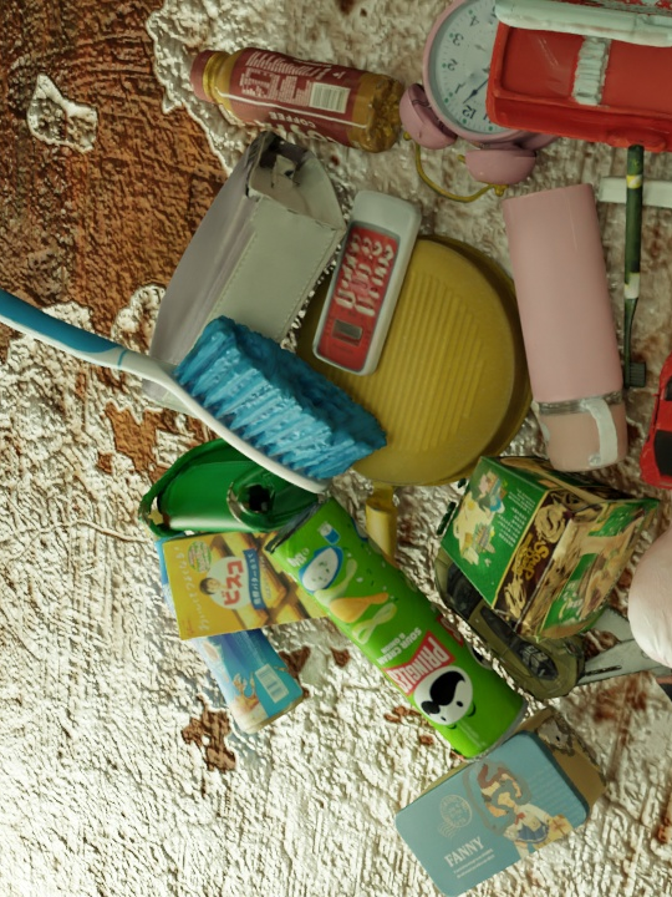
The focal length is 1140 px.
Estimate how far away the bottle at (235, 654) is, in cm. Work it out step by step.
Edges: (159, 540), (275, 717)
Real size across the view ≈ 19.2 cm
Apparent size = sqrt((275 - 159)^2 + (717 - 540)^2) = 212 px
Depth = focal length * real size / apparent size = 1140 * 19.2 / 212 = 103.2 cm
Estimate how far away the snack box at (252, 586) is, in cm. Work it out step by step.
Edges: (179, 635), (323, 610)
Real size across the view ≈ 12.6 cm
Apparent size = sqrt((323 - 179)^2 + (635 - 610)^2) = 146 px
Depth = focal length * real size / apparent size = 1140 * 12.6 / 146 = 98.4 cm
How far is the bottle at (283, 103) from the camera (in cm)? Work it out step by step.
Edges: (190, 70), (400, 118)
Real size across the view ≈ 16.7 cm
Apparent size = sqrt((400 - 190)^2 + (118 - 70)^2) = 215 px
Depth = focal length * real size / apparent size = 1140 * 16.7 / 215 = 88.5 cm
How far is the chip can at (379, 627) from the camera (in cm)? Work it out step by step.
Edges: (295, 521), (502, 738)
Real size across the view ≈ 23.7 cm
Apparent size = sqrt((502 - 295)^2 + (738 - 521)^2) = 300 px
Depth = focal length * real size / apparent size = 1140 * 23.7 / 300 = 90.1 cm
